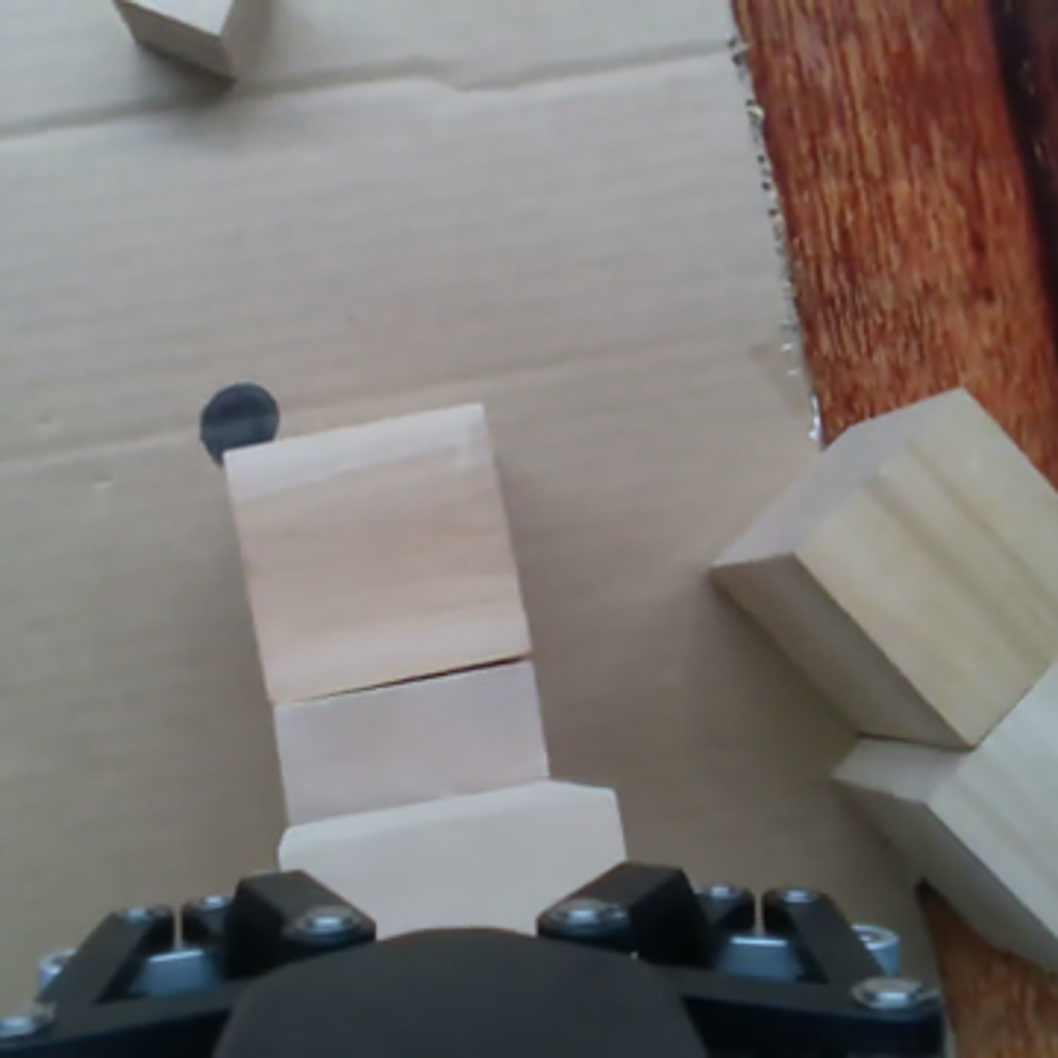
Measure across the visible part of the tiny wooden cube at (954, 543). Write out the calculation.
True size: about 7.5 cm
Endpoints: (818, 680), (1030, 468)
Size in pixels = sqrt((1030 - 818)^2 + (680 - 468)^2) = 300 px
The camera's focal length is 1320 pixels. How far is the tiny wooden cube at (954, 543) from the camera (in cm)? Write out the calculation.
Depth = focal length * true size / size in pixels = 1320 * 7.5 / 300 = 33.0 cm
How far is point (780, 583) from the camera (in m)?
0.321
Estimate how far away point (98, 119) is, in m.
0.365
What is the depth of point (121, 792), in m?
0.352
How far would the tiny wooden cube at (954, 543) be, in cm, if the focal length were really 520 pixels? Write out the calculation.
Depth = focal length * true size / size in pixels = 520 * 7.5 / 300 = 13.0 cm
